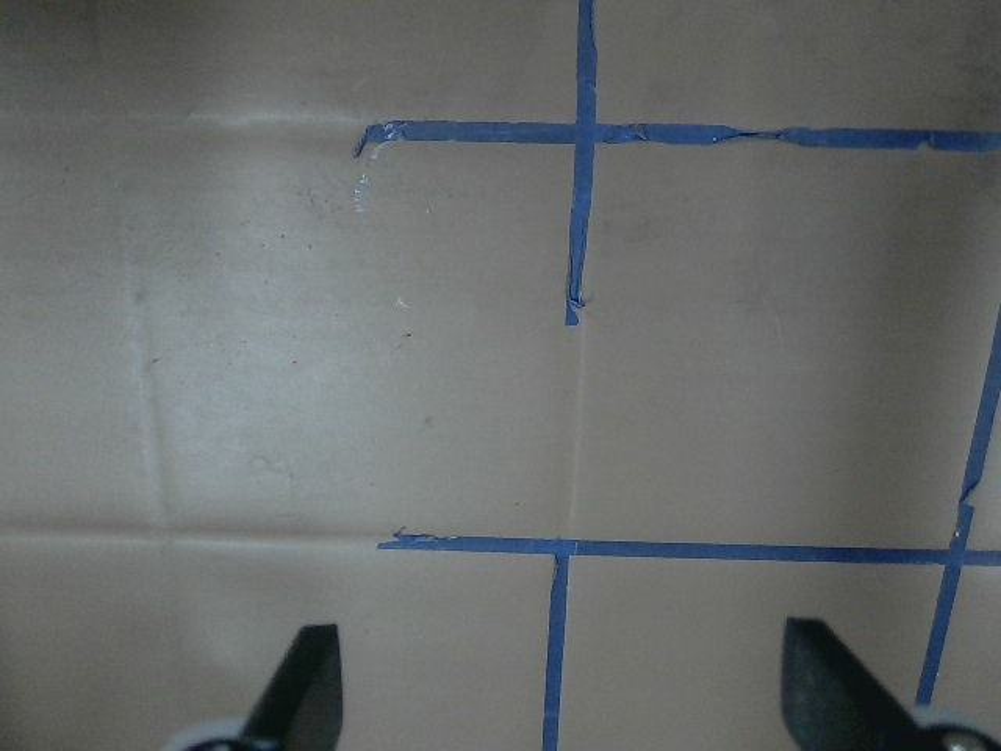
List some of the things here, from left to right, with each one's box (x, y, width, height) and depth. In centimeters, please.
1. blue tape strip: [355, 120, 646, 36], 38.3 cm
2. blue tape strip: [543, 555, 28, 196], 45.5 cm
3. blue tape strip: [565, 0, 32, 325], 37.2 cm

